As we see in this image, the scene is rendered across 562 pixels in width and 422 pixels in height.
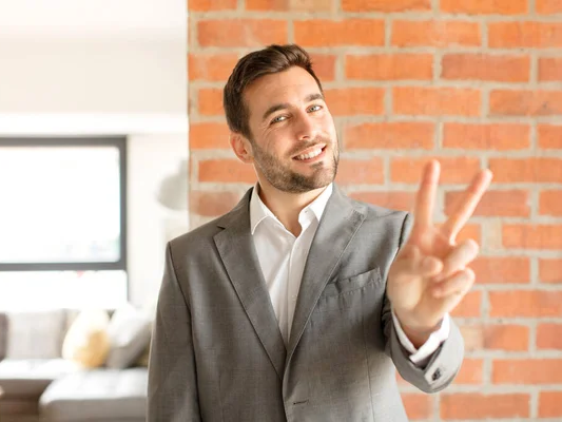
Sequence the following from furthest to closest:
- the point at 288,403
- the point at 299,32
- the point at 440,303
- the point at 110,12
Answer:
the point at 110,12
the point at 299,32
the point at 288,403
the point at 440,303

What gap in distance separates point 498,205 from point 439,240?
684 mm

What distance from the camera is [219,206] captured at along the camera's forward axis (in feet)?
5.29

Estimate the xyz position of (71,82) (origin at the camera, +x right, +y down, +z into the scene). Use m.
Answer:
(-1.71, -1.05, 5.07)

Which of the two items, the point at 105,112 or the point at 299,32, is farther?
the point at 105,112

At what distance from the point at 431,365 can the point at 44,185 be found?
5626mm

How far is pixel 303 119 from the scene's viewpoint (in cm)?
134

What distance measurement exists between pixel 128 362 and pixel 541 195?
393 centimetres

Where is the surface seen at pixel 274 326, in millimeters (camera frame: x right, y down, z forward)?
(-13, 240, 1285)

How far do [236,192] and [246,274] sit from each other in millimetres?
338

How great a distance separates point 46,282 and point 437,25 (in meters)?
5.37

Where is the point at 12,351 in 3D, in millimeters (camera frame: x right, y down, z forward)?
(-2292, 1200, 5300)

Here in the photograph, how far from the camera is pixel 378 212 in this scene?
1.38 m

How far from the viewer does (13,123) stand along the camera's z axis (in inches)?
218

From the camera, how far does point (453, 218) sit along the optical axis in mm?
1010

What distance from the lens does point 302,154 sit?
52.1 inches

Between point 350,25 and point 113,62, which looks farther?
point 113,62

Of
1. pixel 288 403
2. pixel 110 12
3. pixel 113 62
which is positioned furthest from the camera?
pixel 113 62

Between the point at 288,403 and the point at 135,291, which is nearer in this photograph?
the point at 288,403

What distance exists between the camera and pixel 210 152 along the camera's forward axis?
1.61 meters

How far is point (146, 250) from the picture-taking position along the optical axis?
603 cm

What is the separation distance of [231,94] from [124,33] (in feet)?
12.1

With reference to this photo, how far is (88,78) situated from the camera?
5072mm
